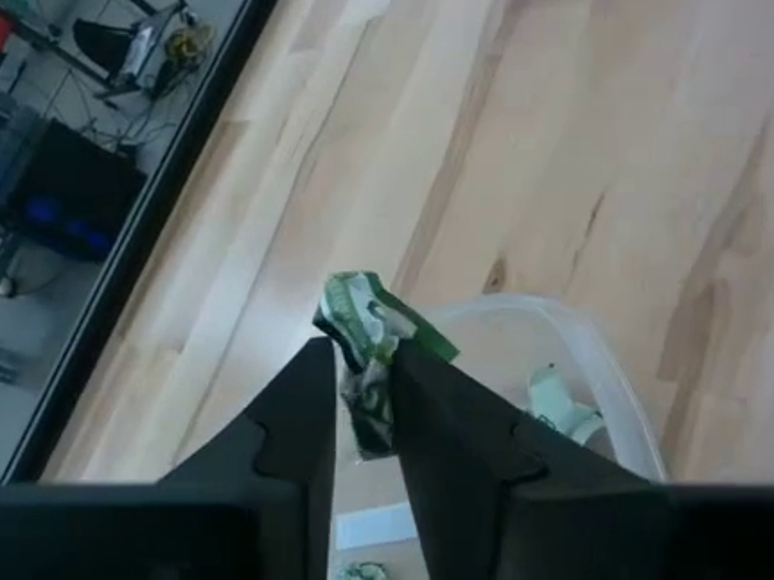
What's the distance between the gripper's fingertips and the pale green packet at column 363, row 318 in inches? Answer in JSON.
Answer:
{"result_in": 0.4}
